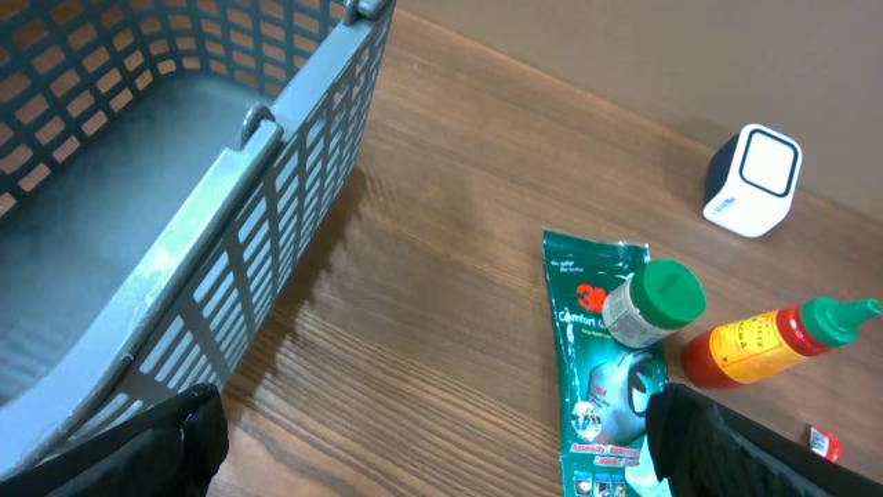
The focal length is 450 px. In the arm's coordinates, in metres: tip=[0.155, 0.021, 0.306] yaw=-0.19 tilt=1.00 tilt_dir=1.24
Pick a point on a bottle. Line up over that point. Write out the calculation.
Bottle: at (752, 347)
Where the gripper would land: (353, 482)
Offset right in the image ≈ 0.347 m
Offset up in the image ≈ 0.114 m
Image right, in the arm's axes = (cos(yaw), sin(yaw)) = (cos(-0.19), sin(-0.19)) = (0.982, -0.189)
Image up, in the arm's axes = (-sin(yaw), cos(yaw)) = (0.189, 0.982)
Move = offset right × image right + offset up × image up = 0.347 × (0.982, -0.189) + 0.114 × (0.189, 0.982) = (0.362, 0.046) m
Target = tip + move = (0.155, 0.021) + (0.362, 0.046) = (0.517, 0.067) m
Distance to move = √(0.362² + 0.046²) = 0.365 m
Lined up before the move (within 0.02 m)? 0.365 ≥ 0.02, so no
